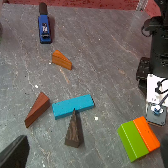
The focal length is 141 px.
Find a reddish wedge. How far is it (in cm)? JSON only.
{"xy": [37, 110], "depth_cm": 27.4}
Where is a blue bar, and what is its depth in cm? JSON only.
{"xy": [72, 105], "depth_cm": 30.9}
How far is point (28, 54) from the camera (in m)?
0.406
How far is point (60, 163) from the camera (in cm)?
24.7
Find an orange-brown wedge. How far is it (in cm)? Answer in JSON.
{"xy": [61, 60], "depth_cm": 38.5}
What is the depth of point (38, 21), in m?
0.489
